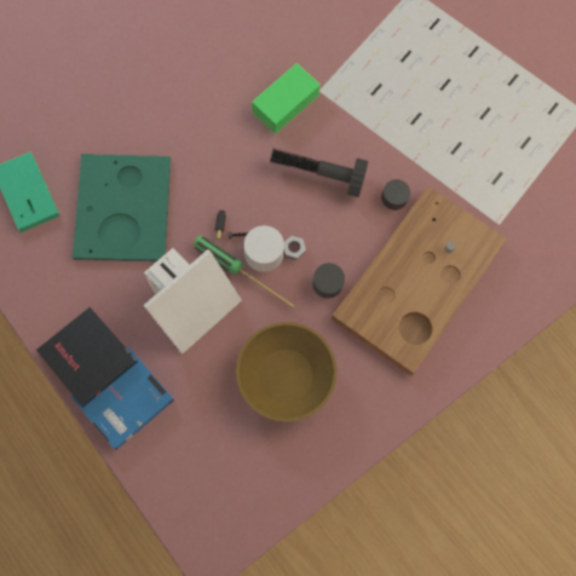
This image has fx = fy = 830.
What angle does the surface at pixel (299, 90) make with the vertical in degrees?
90

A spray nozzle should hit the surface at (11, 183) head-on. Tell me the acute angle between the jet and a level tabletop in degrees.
90

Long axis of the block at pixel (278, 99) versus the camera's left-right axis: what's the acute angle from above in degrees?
45

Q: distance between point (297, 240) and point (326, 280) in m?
0.07

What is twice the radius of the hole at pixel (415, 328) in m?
0.04

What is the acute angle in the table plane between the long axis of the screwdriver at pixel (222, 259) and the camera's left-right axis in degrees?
35

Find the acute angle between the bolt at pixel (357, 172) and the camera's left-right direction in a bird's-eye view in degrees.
15

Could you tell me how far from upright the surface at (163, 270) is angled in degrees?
90

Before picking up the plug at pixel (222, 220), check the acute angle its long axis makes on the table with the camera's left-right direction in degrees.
84

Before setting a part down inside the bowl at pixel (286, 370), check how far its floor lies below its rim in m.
0.03

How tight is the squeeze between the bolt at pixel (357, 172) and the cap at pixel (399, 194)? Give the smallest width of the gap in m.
0.03

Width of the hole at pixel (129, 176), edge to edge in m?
0.03

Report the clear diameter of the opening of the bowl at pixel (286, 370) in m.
0.11

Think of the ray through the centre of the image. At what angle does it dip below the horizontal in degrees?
74

